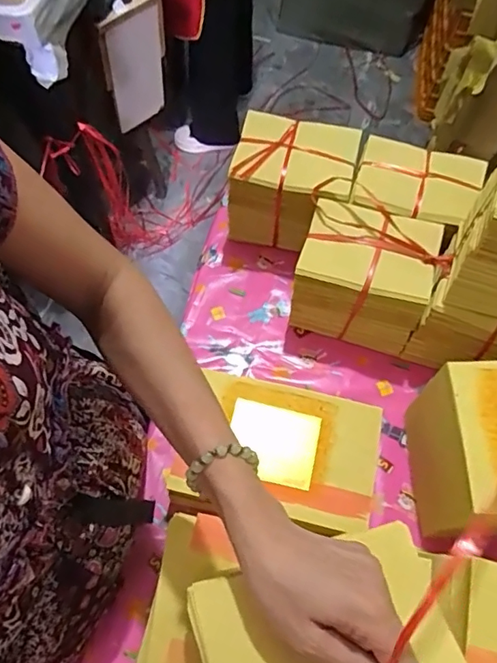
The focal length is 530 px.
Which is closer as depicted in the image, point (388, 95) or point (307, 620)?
point (307, 620)

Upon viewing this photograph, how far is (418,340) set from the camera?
2.302 feet

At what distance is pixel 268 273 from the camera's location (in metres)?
0.81

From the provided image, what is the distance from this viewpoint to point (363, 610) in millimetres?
288

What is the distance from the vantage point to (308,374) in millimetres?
737

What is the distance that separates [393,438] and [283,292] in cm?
26.4

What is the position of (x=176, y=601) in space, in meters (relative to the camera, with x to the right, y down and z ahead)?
(-0.066, 0.250, 0.465)

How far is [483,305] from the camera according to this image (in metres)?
0.63

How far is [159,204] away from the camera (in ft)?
6.09

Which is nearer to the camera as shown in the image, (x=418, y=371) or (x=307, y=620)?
(x=307, y=620)

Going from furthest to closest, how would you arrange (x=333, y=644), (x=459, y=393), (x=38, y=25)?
(x=38, y=25), (x=459, y=393), (x=333, y=644)

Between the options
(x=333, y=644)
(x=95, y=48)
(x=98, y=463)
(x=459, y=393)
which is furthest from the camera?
(x=95, y=48)

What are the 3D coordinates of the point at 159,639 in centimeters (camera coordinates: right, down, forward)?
(-8.1, 28.0, 45.4)

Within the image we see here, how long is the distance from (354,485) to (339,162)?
0.42 m

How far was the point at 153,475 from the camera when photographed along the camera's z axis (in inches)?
25.64

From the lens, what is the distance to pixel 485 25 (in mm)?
1566

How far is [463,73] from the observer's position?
5.297 feet

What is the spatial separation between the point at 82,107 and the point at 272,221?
0.90 metres

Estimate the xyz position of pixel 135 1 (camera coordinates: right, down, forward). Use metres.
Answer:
(-0.278, -0.801, 1.349)

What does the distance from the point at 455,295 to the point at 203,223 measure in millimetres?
1243

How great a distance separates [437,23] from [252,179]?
1.71 m

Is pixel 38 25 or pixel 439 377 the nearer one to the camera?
pixel 439 377

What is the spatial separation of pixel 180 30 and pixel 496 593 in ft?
5.60
